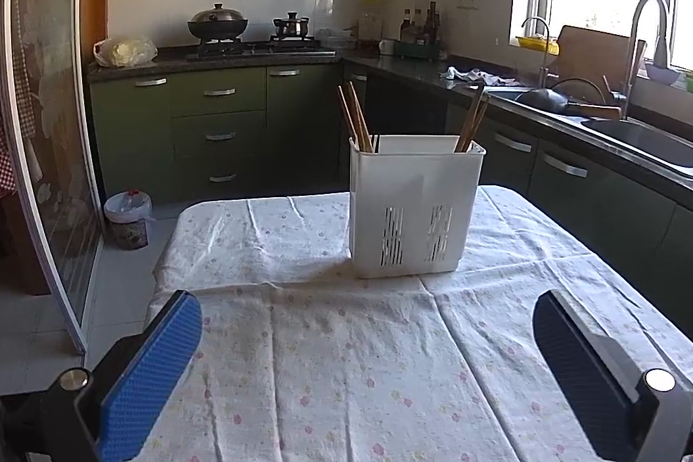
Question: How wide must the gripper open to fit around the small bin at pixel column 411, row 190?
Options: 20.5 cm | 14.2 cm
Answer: 14.2 cm

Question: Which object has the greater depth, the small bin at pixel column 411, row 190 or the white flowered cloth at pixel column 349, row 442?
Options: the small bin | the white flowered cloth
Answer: the small bin

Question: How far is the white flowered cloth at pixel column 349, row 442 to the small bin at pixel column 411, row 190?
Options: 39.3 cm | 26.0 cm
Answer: 26.0 cm

